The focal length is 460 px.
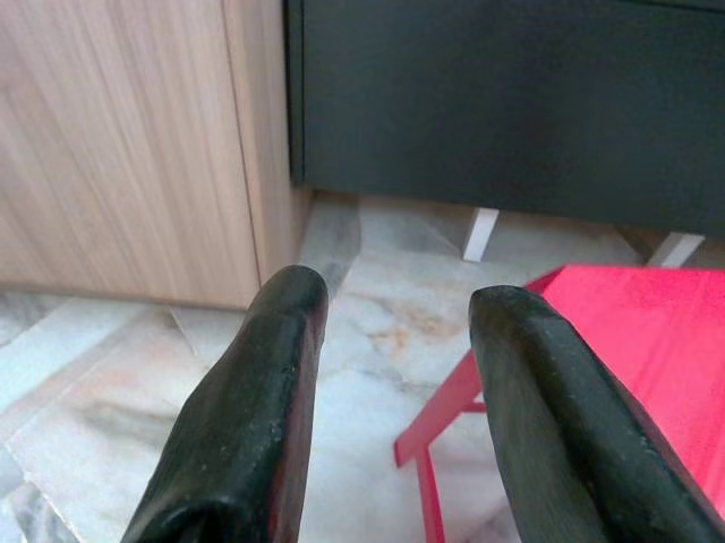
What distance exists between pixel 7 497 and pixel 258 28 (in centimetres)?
66.0

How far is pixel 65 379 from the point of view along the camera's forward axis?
2.307 feet

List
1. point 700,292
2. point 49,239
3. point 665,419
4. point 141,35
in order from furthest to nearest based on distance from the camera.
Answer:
point 49,239, point 141,35, point 700,292, point 665,419

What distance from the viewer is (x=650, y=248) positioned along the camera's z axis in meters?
1.02

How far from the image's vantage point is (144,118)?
49.4 centimetres

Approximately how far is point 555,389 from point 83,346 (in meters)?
0.85

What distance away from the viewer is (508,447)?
0.08 meters

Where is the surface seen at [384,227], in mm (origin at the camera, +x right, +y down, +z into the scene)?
(42, -91, 1025)

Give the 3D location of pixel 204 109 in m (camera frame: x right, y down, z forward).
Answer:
(-0.170, -0.168, 0.481)

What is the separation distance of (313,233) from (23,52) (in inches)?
23.45

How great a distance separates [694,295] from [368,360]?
0.52 meters

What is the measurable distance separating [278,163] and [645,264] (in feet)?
2.67

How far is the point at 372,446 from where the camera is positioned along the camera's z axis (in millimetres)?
683

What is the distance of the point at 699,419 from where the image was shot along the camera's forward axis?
0.923 ft

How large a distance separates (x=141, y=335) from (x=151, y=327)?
21 millimetres

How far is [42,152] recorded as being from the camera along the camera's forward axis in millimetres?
534

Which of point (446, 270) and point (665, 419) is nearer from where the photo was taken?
point (665, 419)

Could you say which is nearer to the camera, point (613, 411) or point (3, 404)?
point (613, 411)

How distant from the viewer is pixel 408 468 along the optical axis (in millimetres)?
667

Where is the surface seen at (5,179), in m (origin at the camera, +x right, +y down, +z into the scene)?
(-0.450, -0.111, 0.567)

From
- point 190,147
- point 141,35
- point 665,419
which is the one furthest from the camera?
point 190,147

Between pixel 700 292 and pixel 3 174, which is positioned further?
pixel 3 174

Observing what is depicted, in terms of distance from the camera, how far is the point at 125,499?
0.60 m
